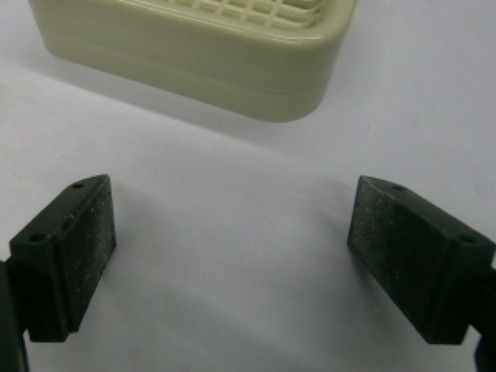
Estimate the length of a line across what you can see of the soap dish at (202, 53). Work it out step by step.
True size ≈ 10.1 cm
Edge pixels: (70, 61), (334, 61)
Size in pixels = 334 - 70 = 264 px
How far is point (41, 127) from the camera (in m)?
0.123
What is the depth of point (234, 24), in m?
0.102
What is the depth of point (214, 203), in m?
0.109
